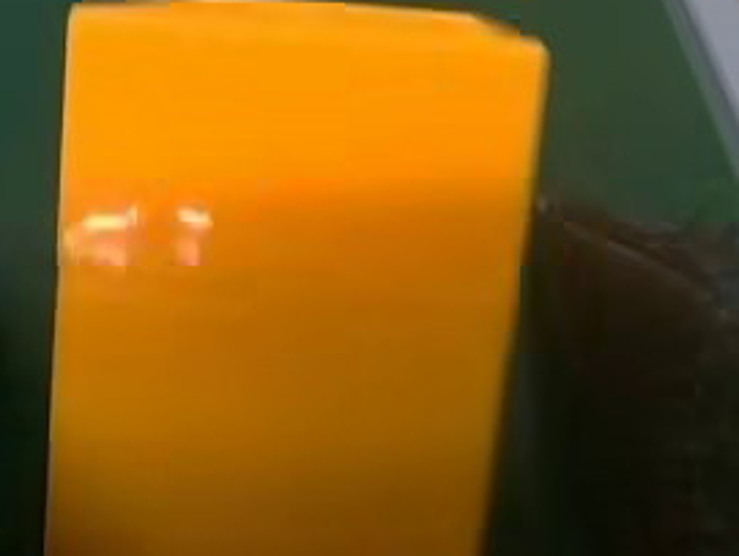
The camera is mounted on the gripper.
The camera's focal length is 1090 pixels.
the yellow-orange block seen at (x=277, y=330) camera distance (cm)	9
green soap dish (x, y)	no green soap dish in this image
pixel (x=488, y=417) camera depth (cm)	9
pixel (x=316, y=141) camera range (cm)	9
